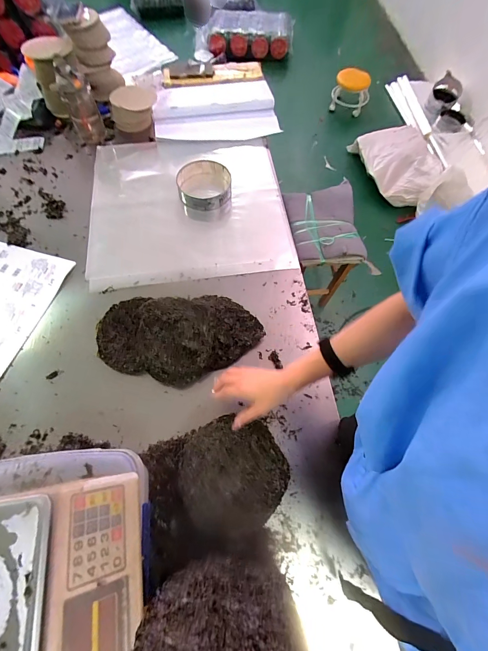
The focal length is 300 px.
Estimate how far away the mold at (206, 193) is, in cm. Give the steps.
Edge pixels: (203, 159), (203, 220)
Real size ≈ 20.2 cm
Apparent size = 220 - 159 = 61 px
Distance from the camera = focal length · real size / apparent size = 300 · 20.2 / 61 = 99.3 cm
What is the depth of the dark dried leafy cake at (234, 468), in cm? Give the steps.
Edge pixels: (231, 414), (231, 537)
Real size ≈ 22.7 cm
Apparent size = 537 - 414 = 123 px
Distance from the camera = focal length · real size / apparent size = 300 · 22.7 / 123 = 55.4 cm
